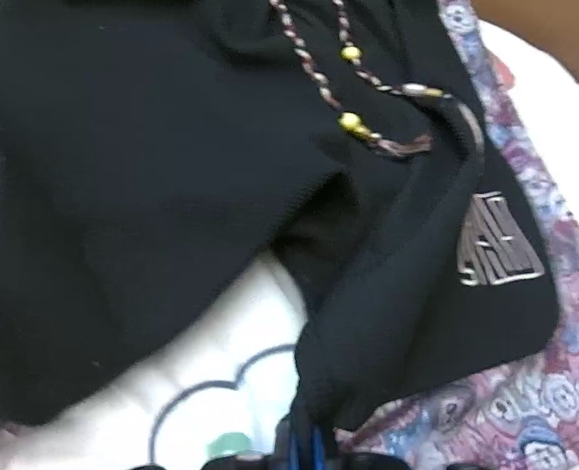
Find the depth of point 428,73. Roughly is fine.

0.31 m

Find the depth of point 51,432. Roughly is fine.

0.16 m

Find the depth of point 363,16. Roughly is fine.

0.33 m

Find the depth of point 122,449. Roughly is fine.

0.16 m

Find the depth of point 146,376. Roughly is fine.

0.18 m

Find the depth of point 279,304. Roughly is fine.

0.22 m

